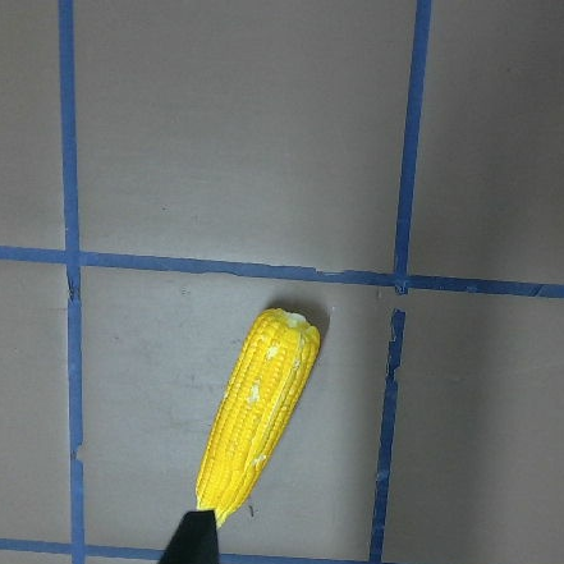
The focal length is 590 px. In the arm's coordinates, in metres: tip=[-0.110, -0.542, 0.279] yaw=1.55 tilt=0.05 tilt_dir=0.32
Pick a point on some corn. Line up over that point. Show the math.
Corn: pixel (280, 351)
Where the gripper would land: (360, 324)
Offset right in the picture ≈ -0.055 m
Offset up in the picture ≈ -0.008 m
Picture right, in the arm's axes = (cos(yaw), sin(yaw)) = (cos(1.55), sin(1.55)) = (0.021, 1.000)
Picture up, in the arm's axes = (-sin(yaw), cos(yaw)) = (-1.000, 0.021)
Move = offset right × picture right + offset up × picture up = -0.055 × (0.021, 1.000) + (-0.008) × (-1.000, 0.021) = (0.007, -0.055) m
Goal = tip + move = (-0.110, -0.542) + (0.007, -0.055) = (-0.103, -0.597) m
Distance to move = √(0.007² + (-0.055)²) = 0.055 m
Already lined up (within 0.02 m)? 0.055 ≥ 0.02, so no
